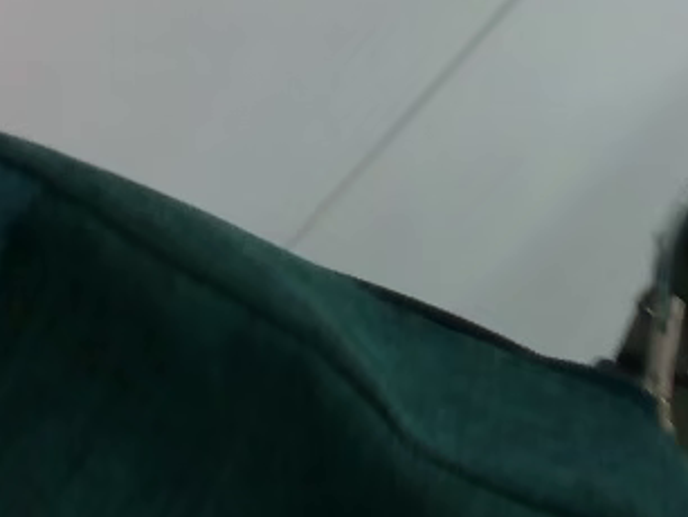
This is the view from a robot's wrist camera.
How far is point (x=466, y=275) located from point (x=358, y=273)? Answer in meters. Number only. -> 0.109
distance camera point (x=495, y=131)
Answer in meters. Number only. -> 0.760
Can you estimate how far point (x=12, y=97) is from point (x=498, y=169)? Answer in meters. Number only. -> 0.339
How big is the depth gap between point (x=637, y=14) and point (x=342, y=86)? Answer in meters. Number only. -> 0.147
Depth estimate for point (x=466, y=275), please. Answer in meters. Number only. -> 0.832
